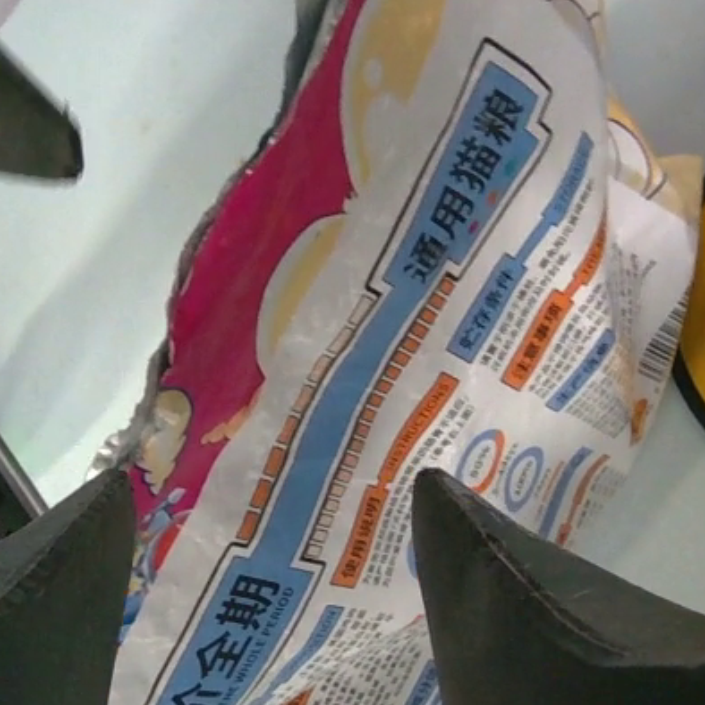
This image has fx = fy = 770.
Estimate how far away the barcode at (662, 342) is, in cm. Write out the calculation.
Physical size ≈ 3.1 cm
Edges: (650, 380), (675, 306)
Size in the image = √((675 - 650)² + (380 - 306)²) = 78 px
Distance from the camera = focal length · physical size / size in the image = 770 · 3.1 / 78 = 30.6 cm
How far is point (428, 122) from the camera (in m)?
0.18
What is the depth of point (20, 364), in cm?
57.2
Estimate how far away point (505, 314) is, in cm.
21.9
